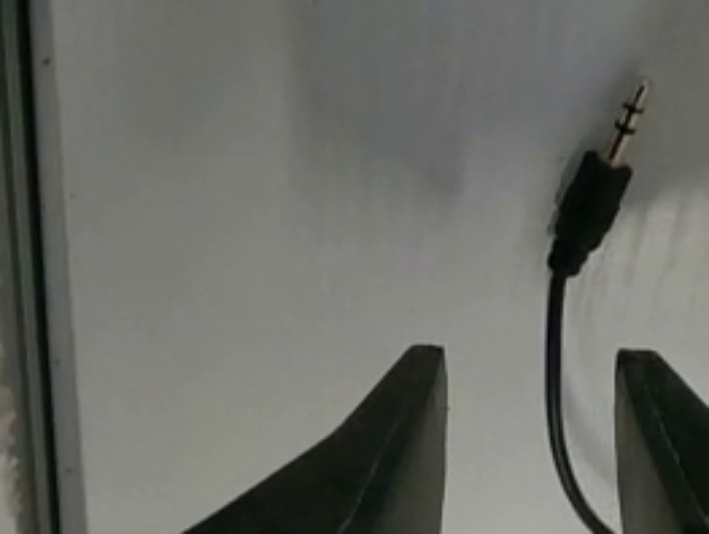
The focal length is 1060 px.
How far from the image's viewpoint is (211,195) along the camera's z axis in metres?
0.18

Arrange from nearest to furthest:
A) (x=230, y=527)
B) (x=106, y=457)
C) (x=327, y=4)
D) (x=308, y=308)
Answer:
(x=230, y=527) → (x=327, y=4) → (x=308, y=308) → (x=106, y=457)

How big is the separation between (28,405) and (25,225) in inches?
1.55

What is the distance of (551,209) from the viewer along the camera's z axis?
16.8 centimetres

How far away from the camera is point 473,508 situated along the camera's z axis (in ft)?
0.67

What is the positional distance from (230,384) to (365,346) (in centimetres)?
2.7

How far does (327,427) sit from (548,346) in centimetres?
4.7

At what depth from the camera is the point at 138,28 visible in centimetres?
16.7

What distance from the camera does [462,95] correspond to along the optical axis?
0.530 feet

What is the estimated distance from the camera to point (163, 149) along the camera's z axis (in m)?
0.18

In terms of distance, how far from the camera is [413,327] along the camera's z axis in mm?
186

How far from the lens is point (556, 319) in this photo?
17.5cm

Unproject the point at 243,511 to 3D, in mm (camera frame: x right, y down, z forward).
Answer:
(-9, 20, 92)

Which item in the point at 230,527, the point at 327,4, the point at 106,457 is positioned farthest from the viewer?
the point at 106,457

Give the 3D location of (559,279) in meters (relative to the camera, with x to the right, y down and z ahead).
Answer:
(0.033, 0.002, 0.170)

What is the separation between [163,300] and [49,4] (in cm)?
5.4

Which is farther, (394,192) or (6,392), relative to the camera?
(6,392)

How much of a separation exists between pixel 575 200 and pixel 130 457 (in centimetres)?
10.3

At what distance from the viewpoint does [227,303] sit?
0.628 feet

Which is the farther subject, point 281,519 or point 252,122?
point 252,122

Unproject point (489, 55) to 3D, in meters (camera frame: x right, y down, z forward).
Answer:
(0.020, -0.032, 0.157)

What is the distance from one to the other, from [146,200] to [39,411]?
54 mm

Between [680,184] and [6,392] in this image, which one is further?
[6,392]
